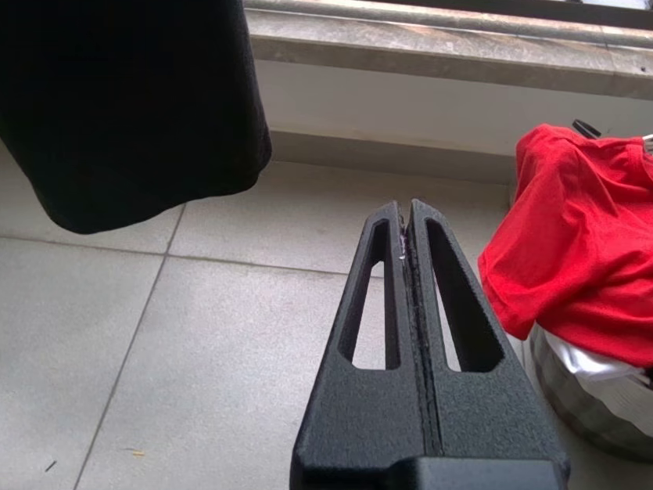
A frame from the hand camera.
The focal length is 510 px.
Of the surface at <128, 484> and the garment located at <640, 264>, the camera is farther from the surface at <128, 484>.
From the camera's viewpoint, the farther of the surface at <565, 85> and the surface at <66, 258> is the surface at <66, 258>.
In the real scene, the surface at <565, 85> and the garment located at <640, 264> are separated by 45.4 cm, point to point.
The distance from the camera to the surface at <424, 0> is 79.7 cm.
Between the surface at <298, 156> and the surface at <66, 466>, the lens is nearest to the surface at <66, 466>.
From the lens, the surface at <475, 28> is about 80.8 cm away.
